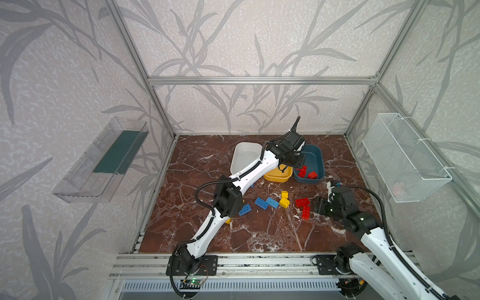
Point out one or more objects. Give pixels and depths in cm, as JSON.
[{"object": "blue brick", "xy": [270, 201], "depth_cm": 93.0}, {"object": "blue brick", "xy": [260, 202], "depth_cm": 90.7}, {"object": "red small brick", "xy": [313, 175], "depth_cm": 98.8}, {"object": "red brick wide", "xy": [305, 201], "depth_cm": 91.0}, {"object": "red brick upright", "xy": [306, 212], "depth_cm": 87.4}, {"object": "white wire mesh basket", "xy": [410, 170], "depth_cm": 64.2}]
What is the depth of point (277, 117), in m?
1.183
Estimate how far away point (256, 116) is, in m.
1.171
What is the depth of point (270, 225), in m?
0.858
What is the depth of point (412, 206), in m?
0.779
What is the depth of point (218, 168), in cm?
105.5
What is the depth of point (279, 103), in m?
1.103
